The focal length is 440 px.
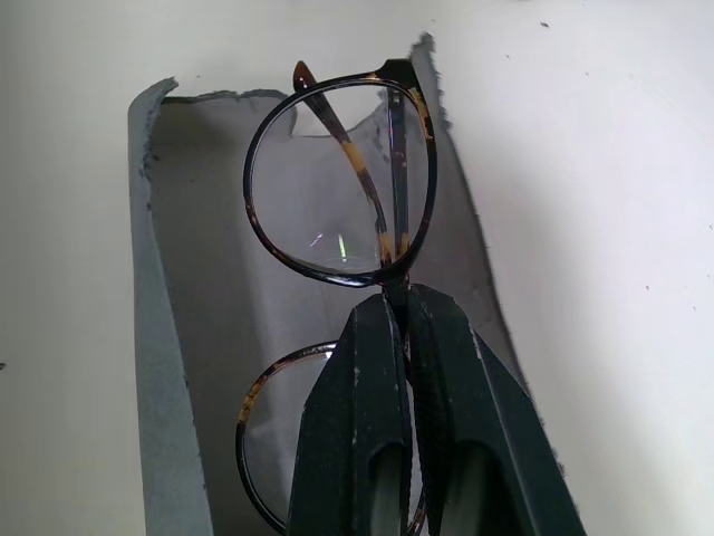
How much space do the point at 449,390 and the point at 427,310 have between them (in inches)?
0.76

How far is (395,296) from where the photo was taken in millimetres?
94

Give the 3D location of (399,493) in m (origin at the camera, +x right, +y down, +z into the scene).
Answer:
(0.007, 0.032, 0.062)

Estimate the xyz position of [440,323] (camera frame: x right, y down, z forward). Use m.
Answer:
(0.016, 0.010, 0.078)

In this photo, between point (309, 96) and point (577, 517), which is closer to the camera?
point (577, 517)

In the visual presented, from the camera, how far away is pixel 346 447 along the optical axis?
6.0 cm

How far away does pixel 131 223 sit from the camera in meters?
0.14

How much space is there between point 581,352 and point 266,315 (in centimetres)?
11.9

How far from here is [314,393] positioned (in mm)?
69

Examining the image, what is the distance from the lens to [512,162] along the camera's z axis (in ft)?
0.63

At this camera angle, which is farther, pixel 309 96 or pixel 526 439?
pixel 309 96

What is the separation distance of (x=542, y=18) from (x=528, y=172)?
0.350 feet

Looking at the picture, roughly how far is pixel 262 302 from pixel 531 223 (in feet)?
0.37

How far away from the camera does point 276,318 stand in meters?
0.15

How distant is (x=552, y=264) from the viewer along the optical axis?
0.18m

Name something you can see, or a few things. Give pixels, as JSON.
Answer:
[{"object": "glasses", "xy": [335, 211]}]

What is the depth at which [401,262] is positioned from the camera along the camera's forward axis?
4.19 inches
